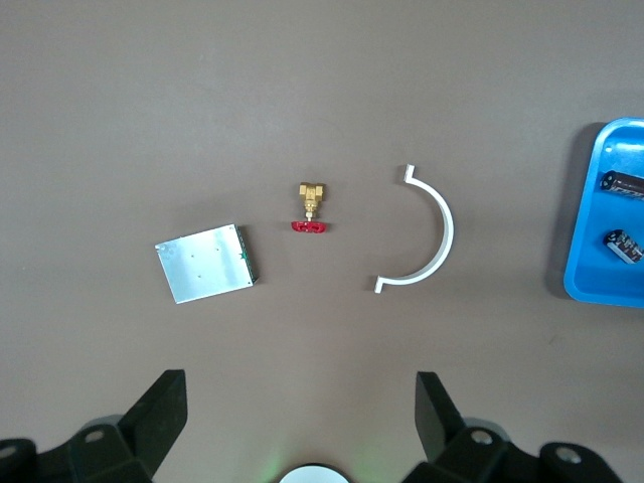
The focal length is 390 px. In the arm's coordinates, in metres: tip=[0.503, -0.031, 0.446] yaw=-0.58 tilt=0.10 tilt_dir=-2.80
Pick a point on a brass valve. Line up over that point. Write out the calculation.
Brass valve: at (312, 193)
Going straight down, the gripper lands at: (336, 236)
Gap right in the image: about -0.034 m
Gap up in the image: about 0.067 m
Image right, in the arm's axes = (cos(yaw), sin(yaw)) = (cos(-0.58), sin(-0.58)) = (0.836, -0.548)
Image up, in the arm's axes = (-sin(yaw), cos(yaw)) = (0.548, 0.836)
Move = gap right * image right + gap up * image up = -0.034 * (0.836, -0.548) + 0.067 * (0.548, 0.836) = (0.008, 0.075) m
Target = tip + move = (0.503, -0.031) + (0.008, 0.075) = (0.511, 0.044) m
Distance to move = sqrt(0.008^2 + 0.075^2) = 0.075 m
Lined up before the move (within 0.02 m)? 0.075 >= 0.02, so no
